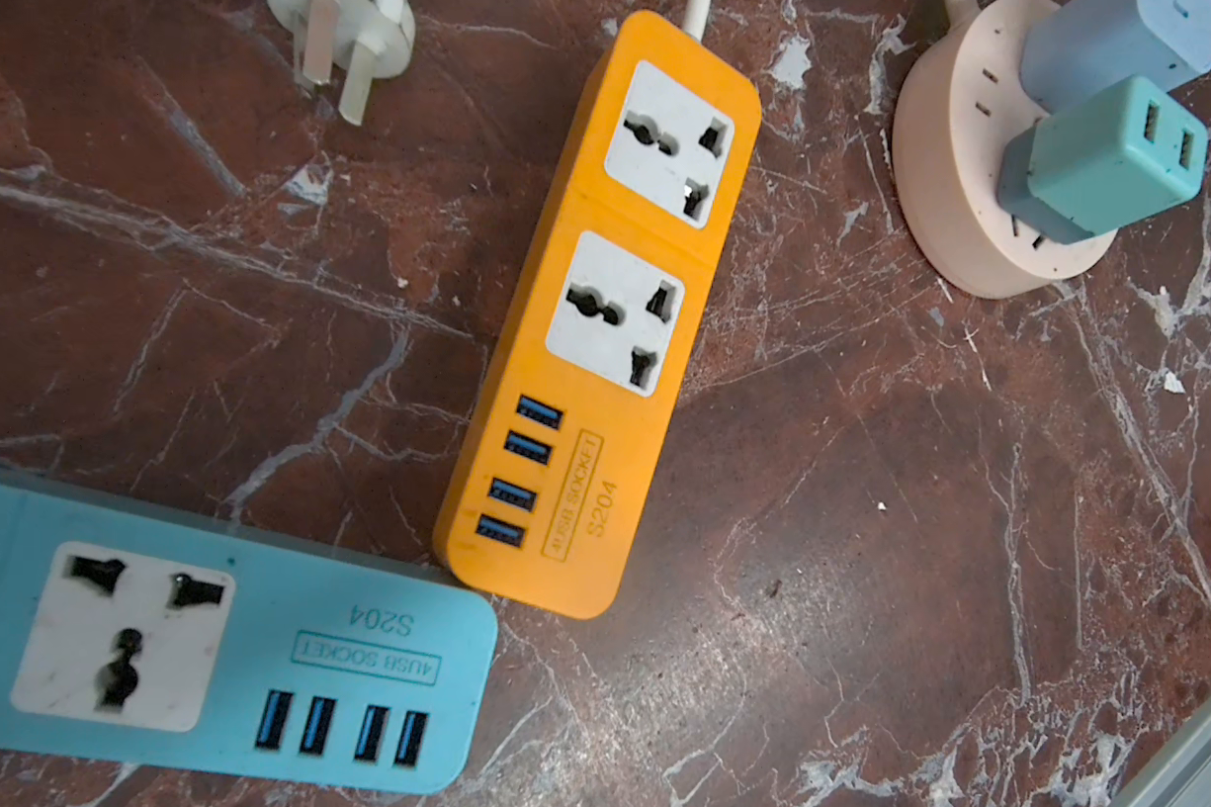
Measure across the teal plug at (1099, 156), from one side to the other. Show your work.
True size ≈ 4.3 cm
Opposite edges: (1074, 106), (1131, 222)
Size in pixels = √((1131 - 1074)² + (222 - 106)²) = 129 px
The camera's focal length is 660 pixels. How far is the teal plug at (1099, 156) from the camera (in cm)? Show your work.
Distance = focal length · true size / size in pixels = 660 · 4.3 / 129 = 22.0 cm
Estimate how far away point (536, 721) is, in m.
0.21
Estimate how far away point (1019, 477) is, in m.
0.29
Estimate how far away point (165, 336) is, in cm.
17.0
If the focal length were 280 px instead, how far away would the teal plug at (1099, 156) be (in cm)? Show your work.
Distance = focal length · true size / size in pixels = 280 · 4.3 / 129 = 9.3 cm
